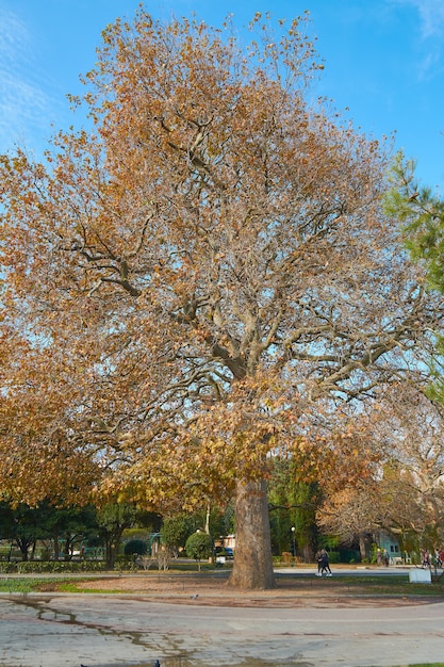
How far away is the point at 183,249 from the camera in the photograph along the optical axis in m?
16.5

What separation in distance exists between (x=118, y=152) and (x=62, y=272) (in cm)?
451

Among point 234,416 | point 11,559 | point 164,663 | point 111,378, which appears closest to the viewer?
point 164,663

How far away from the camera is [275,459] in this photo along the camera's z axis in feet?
47.6

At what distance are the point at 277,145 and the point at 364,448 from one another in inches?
398

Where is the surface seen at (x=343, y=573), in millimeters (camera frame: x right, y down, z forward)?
(7142, 14128, 35375)

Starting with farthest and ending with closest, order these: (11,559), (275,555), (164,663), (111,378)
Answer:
(275,555), (11,559), (111,378), (164,663)

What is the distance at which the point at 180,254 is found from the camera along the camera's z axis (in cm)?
1720

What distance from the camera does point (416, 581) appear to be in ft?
79.4

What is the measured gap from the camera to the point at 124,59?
18625 millimetres

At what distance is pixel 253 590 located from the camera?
671 inches

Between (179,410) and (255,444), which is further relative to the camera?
(179,410)

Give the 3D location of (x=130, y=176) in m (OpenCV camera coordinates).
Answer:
(-2.67, -4.58, 17.52)

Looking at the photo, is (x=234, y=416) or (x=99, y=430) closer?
(x=234, y=416)

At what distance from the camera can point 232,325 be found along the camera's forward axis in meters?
17.6

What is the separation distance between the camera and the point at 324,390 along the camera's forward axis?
15531 mm

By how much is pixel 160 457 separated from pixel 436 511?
1989cm

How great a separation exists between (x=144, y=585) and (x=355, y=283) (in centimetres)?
1206

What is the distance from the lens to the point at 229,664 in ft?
24.0

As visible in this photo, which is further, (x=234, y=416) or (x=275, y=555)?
(x=275, y=555)

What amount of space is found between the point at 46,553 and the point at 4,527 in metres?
9.68

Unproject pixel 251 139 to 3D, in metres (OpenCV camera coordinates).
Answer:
(0.93, -6.09, 18.83)

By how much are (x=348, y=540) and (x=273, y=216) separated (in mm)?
44574
